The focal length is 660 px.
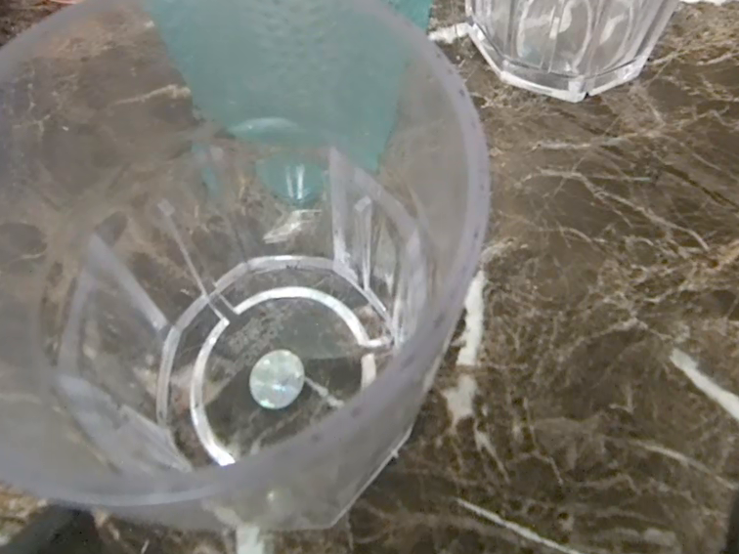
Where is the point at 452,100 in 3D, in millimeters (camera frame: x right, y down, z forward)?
(13, -25, 96)

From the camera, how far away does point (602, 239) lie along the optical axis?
0.621 ft

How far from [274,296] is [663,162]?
0.12m

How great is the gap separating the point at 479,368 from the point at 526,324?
1.8cm

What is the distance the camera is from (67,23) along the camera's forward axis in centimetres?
10.7

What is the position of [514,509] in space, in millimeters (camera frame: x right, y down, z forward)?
(34, 49, 161)

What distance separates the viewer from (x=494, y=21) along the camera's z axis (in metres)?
0.20

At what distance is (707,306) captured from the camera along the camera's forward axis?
0.18 meters

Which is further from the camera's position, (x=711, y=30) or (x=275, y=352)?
(x=711, y=30)

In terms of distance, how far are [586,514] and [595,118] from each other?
0.370 feet

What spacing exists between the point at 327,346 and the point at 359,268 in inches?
0.79

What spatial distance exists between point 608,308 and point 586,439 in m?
0.03

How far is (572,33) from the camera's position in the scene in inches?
7.31

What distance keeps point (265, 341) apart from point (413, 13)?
0.283 feet

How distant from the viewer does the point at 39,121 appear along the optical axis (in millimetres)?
109

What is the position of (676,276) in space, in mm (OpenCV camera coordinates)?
(87, -1, 183)

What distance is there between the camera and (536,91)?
213 millimetres

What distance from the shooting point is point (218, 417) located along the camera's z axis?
171 millimetres

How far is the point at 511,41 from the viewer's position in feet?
0.66
